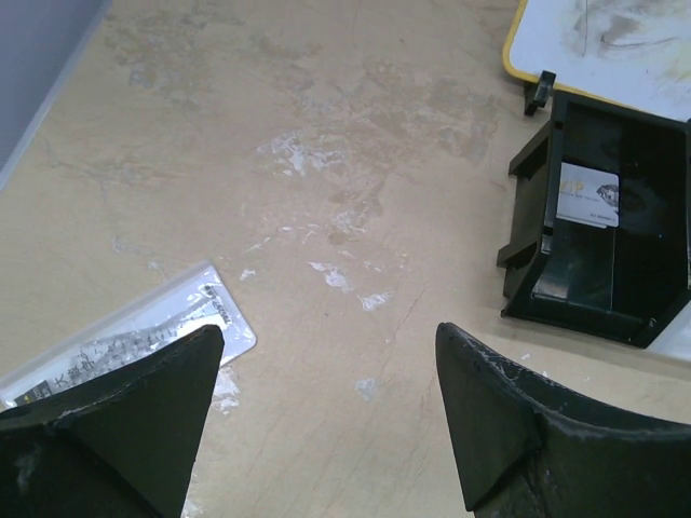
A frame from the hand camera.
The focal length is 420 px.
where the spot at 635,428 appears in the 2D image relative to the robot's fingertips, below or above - below
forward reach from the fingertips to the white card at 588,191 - 23.0 cm
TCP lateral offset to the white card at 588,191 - 23.4 cm right
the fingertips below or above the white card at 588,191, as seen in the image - below
